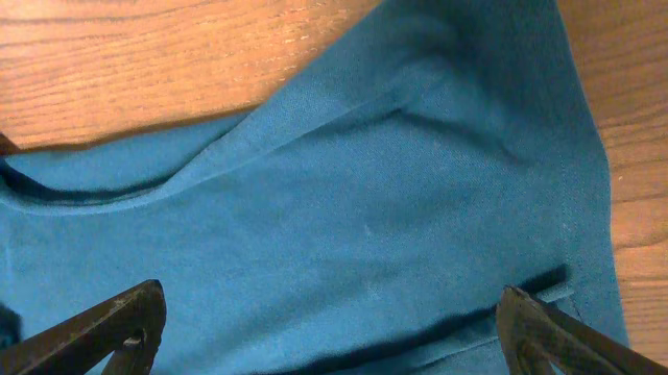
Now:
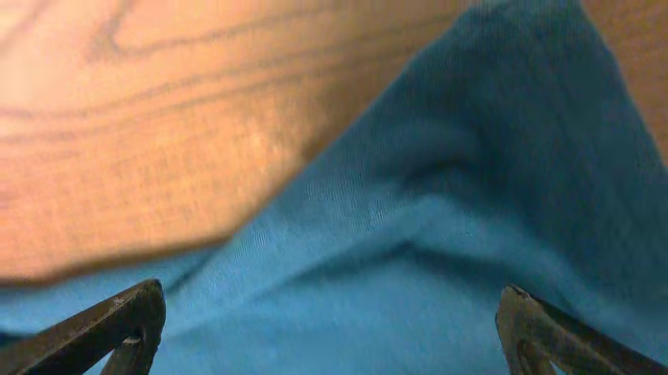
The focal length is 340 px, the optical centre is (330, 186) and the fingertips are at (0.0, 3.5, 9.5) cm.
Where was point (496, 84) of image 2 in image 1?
out of view
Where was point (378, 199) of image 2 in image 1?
[381, 72]
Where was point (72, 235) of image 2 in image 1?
[119, 108]
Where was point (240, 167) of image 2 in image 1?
[272, 51]
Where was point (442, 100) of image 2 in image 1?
[433, 2]
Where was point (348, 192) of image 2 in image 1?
[358, 67]
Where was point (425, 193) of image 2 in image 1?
[414, 70]
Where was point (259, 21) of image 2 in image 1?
out of view
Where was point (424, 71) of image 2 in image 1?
out of view
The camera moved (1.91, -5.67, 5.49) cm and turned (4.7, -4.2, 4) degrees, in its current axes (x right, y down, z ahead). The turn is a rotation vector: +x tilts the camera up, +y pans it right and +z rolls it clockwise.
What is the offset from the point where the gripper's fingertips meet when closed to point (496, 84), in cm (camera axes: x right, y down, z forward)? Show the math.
Same point in image 1: out of view, so can't triangulate
Estimated depth ≈ 12.8 cm
Right of the camera = (x - centre x) * depth / focal length = (496 - 330) * 12.8 / 340 = 6.2 cm
Down from the camera = (y - centre y) * depth / focal length = (84 - 186) * 12.8 / 340 = -3.8 cm
From the fingertips = (right, down, depth) - fingertips = (6.2, -3.8, 12.8) - (0.0, 3.5, 9.5) = (6.2, -7.3, 3.3) cm
Between the fingers? no
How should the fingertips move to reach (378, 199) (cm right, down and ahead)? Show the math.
Same point in image 1: (381, 72)
Lens distortion: small
Without the rotation = (381, 72) rotated by (-4.7, 4.2, -4) degrees = (398, 97)
Disparity in y = 97 - 199 = -102 px
Pixels from centre = 97 - 186 = -89 px
Depth = (focal length * move down - pixels from centre * move ahead) / disparity = (340 * (-5.67) - (-89) * 5.49) / (-102) = (-1927.8 - (-488.61)) / (-102) = -1439.19 / (-102) = 14.1 cm
Right of the camera = (x - centre x) * depth / focal length = (378 - 330) * 14.1 / 340 = 2.0 cm
Down from the camera = (y - centre y) * depth / focal length = (199 - 186) * 14.1 / 340 = 0.5 cm
From the fingertips = (right, down, depth) - fingertips = (2.0, 0.5, 14.1) - (0.0, 3.5, 9.5) = (2.0, -3.0, 4.6) cm
Between the fingers? no
